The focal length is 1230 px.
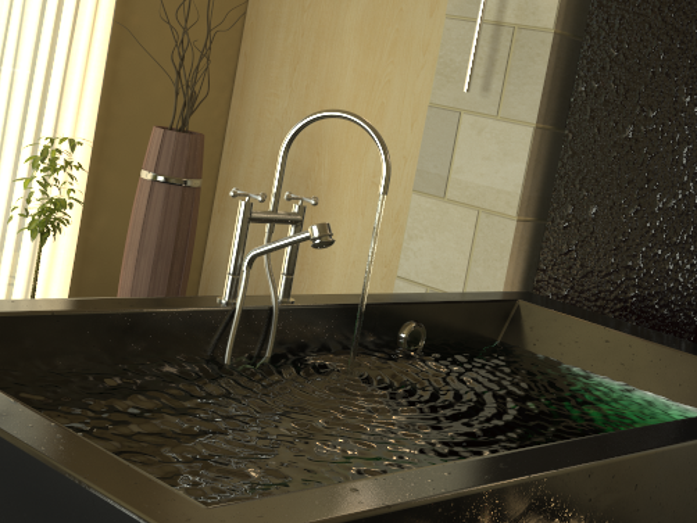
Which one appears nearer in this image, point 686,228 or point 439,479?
point 439,479

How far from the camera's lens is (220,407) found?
7.63 feet

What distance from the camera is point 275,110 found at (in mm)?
5244

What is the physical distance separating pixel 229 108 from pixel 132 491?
13.3 feet

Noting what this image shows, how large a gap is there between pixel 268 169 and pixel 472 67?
1.50 m

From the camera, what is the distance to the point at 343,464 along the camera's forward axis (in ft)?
6.95

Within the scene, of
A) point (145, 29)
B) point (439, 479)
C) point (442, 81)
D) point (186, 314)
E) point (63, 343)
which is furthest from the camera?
point (145, 29)

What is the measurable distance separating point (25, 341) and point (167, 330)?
0.33 m

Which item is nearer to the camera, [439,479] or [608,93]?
[439,479]

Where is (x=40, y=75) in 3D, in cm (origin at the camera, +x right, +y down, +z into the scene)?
(-117, -71, 472)

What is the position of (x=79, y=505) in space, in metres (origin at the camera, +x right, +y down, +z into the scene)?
(-0.32, 0.30, 1.53)

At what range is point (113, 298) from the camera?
2550 millimetres

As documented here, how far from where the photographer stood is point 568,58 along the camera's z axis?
3986 millimetres

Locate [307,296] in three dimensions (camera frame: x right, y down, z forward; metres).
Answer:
(-0.10, 0.08, 2.95)

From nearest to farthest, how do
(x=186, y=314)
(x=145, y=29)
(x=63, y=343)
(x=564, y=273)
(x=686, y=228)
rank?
(x=63, y=343), (x=186, y=314), (x=686, y=228), (x=564, y=273), (x=145, y=29)

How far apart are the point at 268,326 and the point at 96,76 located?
2.42m

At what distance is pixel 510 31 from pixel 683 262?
98cm

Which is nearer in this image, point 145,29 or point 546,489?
point 546,489

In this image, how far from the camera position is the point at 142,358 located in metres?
2.53

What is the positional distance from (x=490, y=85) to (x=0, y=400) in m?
2.60

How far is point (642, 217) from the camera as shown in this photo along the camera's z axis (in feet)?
12.1

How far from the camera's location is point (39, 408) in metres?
2.14

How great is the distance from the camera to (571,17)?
3946mm
